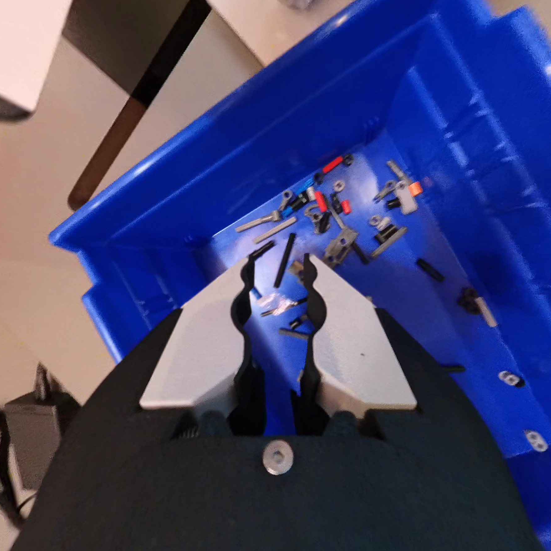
Of the spot at (506, 203) and the black rod @ (284, 259), is the latter farther from the camera? (yes/no)
Yes.
depth of the blue bin @ (207, 152)
Answer in mm.
125
How much larger is the depth of the spot at (52, 451) than that of the spot at (274, 264)? Answer in mm.
51
